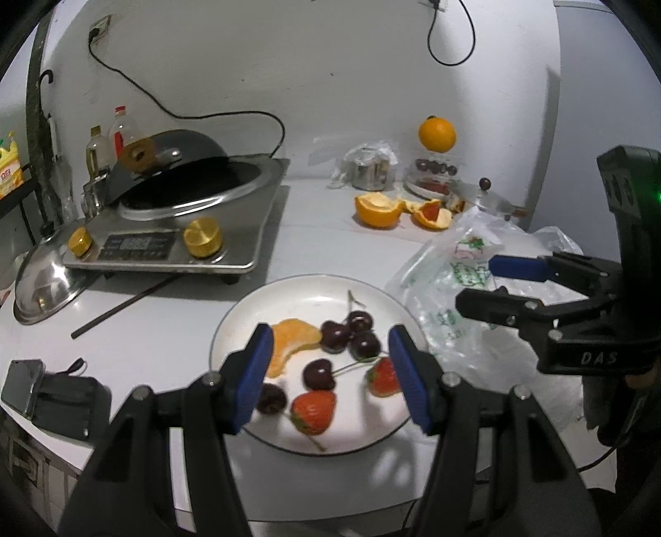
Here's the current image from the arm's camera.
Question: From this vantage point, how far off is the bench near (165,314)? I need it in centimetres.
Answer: Looks like 25.1 centimeters.

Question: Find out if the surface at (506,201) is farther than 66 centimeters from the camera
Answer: No.

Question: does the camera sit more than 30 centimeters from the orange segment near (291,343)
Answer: No.

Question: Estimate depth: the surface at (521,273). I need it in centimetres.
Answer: It's about 16.0 centimeters away.

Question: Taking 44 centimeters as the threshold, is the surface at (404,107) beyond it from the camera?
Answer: Yes.

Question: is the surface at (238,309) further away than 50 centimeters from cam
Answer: No.

